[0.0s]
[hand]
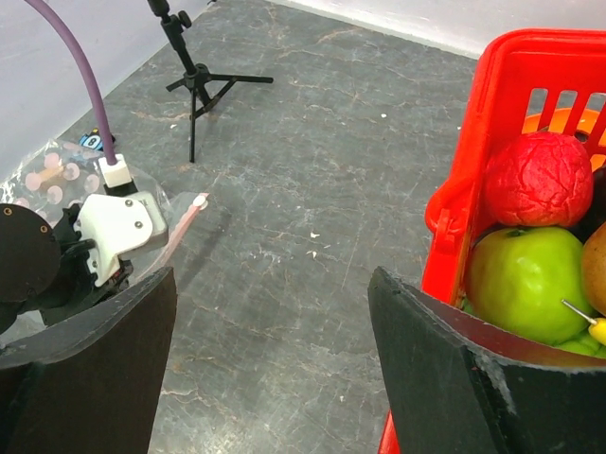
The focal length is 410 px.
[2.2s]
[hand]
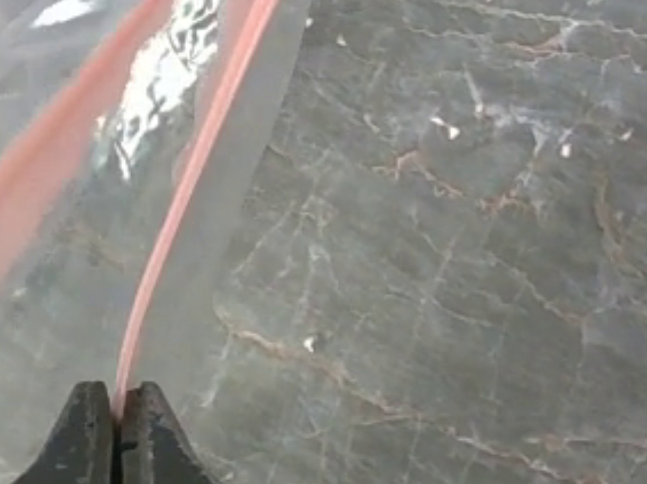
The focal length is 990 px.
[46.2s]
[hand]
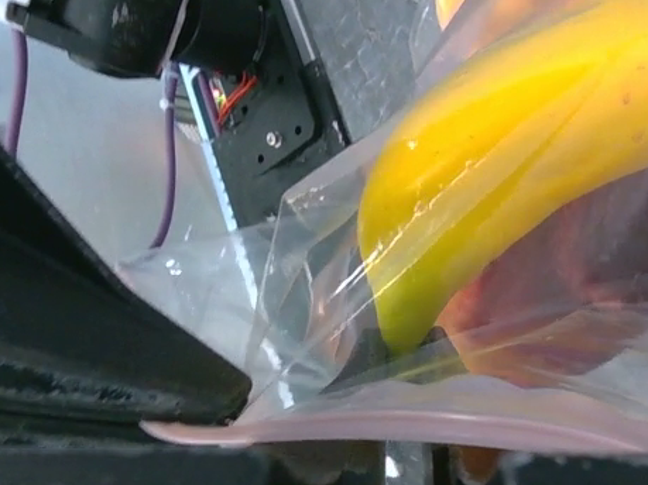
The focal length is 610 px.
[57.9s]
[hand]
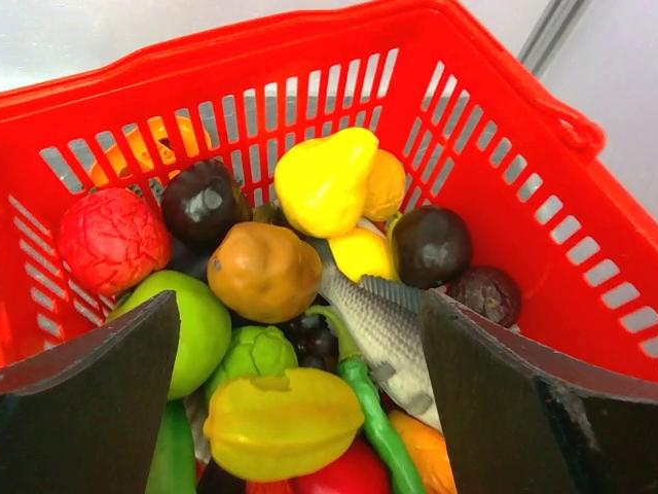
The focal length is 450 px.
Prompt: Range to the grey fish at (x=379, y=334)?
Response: 313 mm.

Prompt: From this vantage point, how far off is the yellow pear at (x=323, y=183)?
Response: 311 mm.

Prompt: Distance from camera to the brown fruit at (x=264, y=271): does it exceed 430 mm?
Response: No.

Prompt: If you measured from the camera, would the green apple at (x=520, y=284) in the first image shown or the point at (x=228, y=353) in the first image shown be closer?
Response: The green apple at (x=520, y=284) in the first image shown.

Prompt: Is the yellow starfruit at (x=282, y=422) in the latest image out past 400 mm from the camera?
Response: No.

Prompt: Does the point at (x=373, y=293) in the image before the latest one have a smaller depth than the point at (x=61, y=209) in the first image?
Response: Yes.

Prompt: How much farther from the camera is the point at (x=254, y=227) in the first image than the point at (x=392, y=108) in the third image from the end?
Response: 201 mm.

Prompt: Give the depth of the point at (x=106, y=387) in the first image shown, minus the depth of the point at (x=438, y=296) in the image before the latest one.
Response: -33 mm.

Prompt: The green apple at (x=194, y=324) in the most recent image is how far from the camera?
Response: 261 mm.

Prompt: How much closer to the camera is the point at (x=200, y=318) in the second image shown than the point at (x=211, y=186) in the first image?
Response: 248 mm.

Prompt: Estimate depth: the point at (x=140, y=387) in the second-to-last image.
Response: 92 mm.

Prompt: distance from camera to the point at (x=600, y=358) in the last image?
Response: 283 mm.

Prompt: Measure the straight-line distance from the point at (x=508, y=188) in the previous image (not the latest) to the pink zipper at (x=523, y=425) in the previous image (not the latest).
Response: 44 mm.

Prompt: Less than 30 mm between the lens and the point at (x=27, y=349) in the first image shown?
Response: No.

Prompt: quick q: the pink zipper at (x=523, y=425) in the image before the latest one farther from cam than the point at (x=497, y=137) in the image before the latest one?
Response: No.

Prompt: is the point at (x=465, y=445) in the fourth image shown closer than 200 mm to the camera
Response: Yes.

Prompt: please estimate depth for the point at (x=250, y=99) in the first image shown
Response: 634 mm.

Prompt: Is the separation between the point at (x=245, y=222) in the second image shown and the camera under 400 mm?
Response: Yes.

